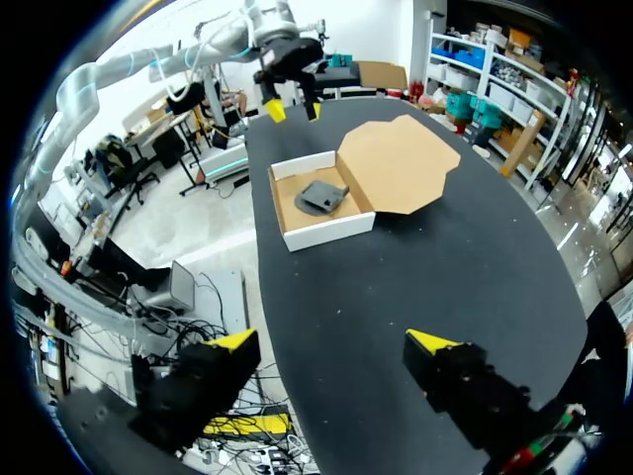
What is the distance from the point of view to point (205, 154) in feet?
4.791

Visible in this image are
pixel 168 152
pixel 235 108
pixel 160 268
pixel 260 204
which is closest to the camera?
pixel 260 204

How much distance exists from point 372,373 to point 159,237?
6.614 feet

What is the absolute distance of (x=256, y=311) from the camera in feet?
3.386

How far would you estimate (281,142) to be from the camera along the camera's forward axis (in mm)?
533

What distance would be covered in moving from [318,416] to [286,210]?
1.125 feet

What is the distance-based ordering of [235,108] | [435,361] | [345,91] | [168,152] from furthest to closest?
[345,91], [168,152], [235,108], [435,361]

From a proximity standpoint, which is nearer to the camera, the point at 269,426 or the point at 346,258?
the point at 346,258

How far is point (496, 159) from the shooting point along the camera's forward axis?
181.2 cm

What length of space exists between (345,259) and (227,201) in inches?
61.20

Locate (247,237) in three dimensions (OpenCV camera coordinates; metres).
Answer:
(-0.560, -0.113, 1.313)

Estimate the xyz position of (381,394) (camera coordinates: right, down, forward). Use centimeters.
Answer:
(6.4, 17.9, 21.5)

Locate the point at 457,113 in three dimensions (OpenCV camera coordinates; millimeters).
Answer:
(1593, -1771, 1799)

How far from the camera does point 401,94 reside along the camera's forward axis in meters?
2.641

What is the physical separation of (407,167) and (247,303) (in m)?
1.040

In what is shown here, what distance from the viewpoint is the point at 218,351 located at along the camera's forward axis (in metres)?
0.070

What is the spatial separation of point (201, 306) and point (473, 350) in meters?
1.209

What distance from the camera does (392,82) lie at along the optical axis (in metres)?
1.026

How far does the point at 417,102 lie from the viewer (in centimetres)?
257.1

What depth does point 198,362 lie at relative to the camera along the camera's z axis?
0.061 m

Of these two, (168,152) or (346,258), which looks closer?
(346,258)

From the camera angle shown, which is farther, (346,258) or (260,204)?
(260,204)

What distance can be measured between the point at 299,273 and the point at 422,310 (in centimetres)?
19.2
